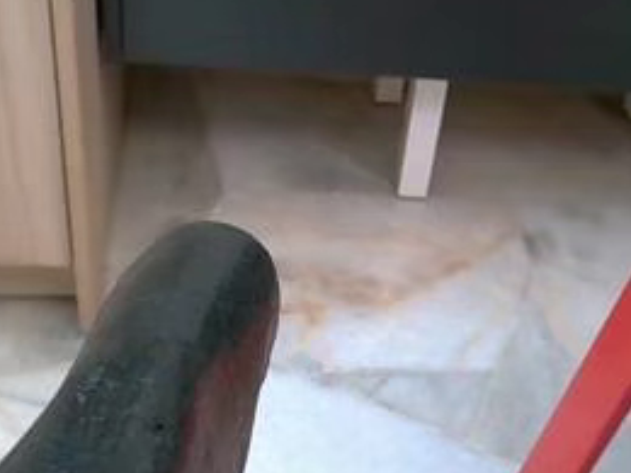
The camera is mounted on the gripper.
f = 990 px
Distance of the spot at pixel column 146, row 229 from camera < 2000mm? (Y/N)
Y
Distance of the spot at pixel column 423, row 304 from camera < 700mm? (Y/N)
N
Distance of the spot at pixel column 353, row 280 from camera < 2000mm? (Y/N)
Y
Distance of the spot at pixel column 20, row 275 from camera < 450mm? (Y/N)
N
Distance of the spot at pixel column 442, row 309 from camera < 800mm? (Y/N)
N
